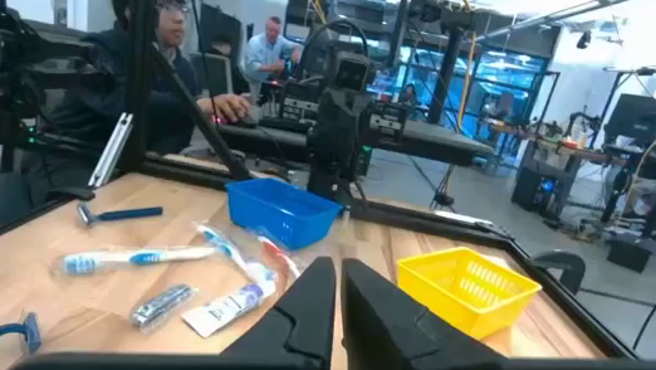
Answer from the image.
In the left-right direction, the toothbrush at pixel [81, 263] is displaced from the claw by twenty-five centimetres left.
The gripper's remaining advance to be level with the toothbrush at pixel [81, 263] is twenty-eight centimetres.
